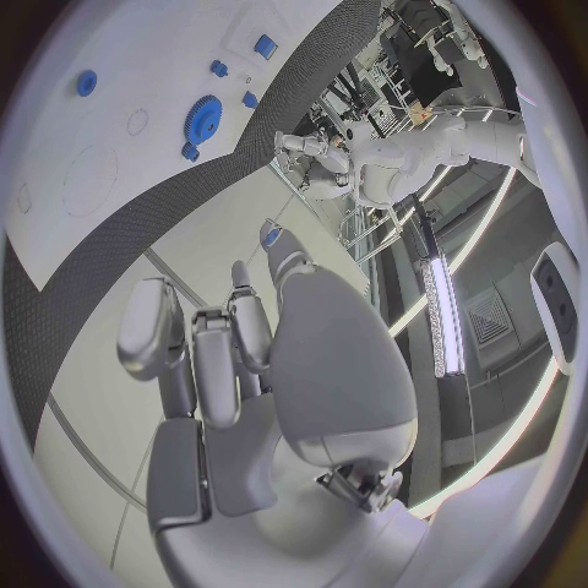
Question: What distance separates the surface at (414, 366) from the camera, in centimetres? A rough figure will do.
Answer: About 175 cm

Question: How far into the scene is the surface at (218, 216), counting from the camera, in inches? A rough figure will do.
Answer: About 33 in

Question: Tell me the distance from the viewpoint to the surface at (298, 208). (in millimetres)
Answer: About 1236 mm

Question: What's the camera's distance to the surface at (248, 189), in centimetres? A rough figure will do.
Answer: About 100 cm

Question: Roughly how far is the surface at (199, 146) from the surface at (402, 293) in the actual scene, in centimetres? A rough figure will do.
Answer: About 286 cm

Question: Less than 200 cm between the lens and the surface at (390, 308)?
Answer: No

